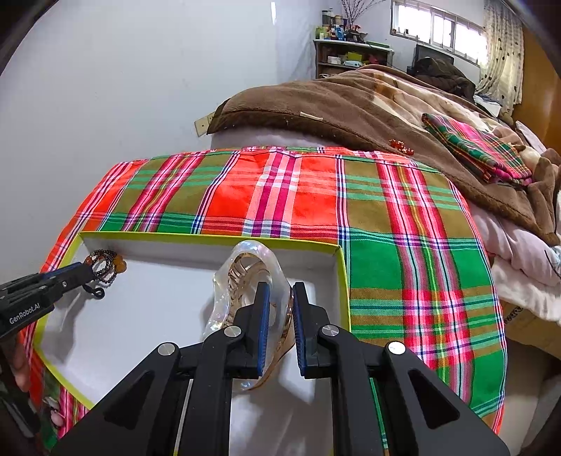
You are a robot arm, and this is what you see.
Operator: Where along the depth axis is the brown blanket near (315, 105), counting from the camera (centimeters)?
Robot: 35.0 centimeters
Operator: Tell me the distance from the camera to point (411, 176). In centimeters, please.
Robot: 23.0 centimeters
Operator: camera to point (194, 157) distance pls
In centimeters, please.
Robot: 28.2 centimeters
Operator: Need depth of point (183, 326) from the camera. In centimeters, please.
Robot: 13.9 centimeters
Operator: depth of point (378, 74)
In centimeters, please.
Robot: 66.7 centimeters
Operator: Please determine how far apart point (378, 74) and the brown blanket near (315, 105) are. In centimeters, please.
Robot: 65.9 centimeters
